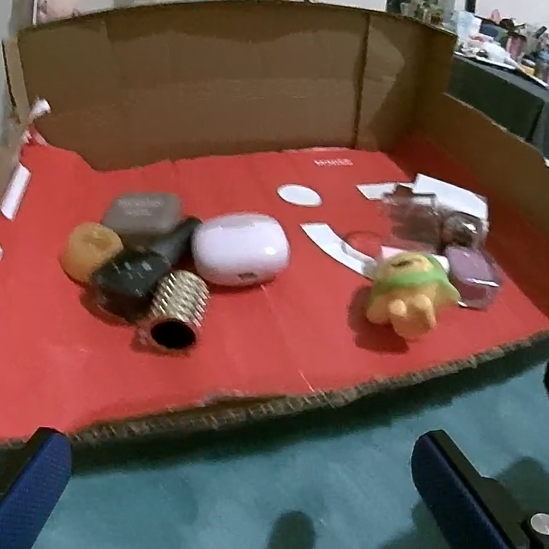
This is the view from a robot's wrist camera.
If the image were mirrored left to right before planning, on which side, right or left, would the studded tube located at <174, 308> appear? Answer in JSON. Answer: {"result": "right"}
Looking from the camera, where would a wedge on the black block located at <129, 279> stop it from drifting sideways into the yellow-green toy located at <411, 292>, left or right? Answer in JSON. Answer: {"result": "right"}
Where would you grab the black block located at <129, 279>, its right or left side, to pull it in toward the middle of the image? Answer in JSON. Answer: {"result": "right"}
